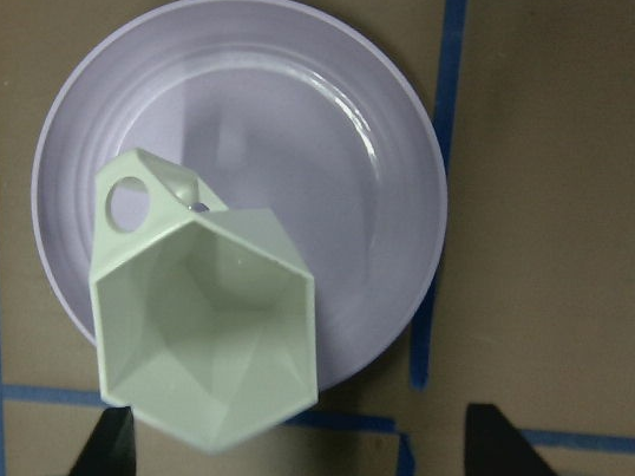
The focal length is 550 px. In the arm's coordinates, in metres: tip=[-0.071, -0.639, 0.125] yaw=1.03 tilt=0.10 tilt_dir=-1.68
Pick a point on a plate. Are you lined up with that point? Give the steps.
Plate: pixel (352, 155)
Going straight down, the gripper lands at: (306, 286)
Error right in the image: about 0.022 m
Error up in the image: about 0.069 m
Image right, in the arm's axes = (cos(yaw), sin(yaw)) = (cos(1.03), sin(1.03)) = (0.515, 0.857)
Image up, in the arm's axes = (-sin(yaw), cos(yaw)) = (-0.857, 0.515)
Move = error right * image right + error up * image up = 0.022 * (0.515, 0.857) + 0.069 * (-0.857, 0.515) = (-0.048, 0.054) m
Goal = tip + move = (-0.071, -0.639) + (-0.048, 0.054) = (-0.119, -0.585) m
Length of the move = sqrt((-0.048)^2 + 0.054^2) = 0.072 m
Lined up (within 0.02 m)? 0.072 >= 0.02, so no
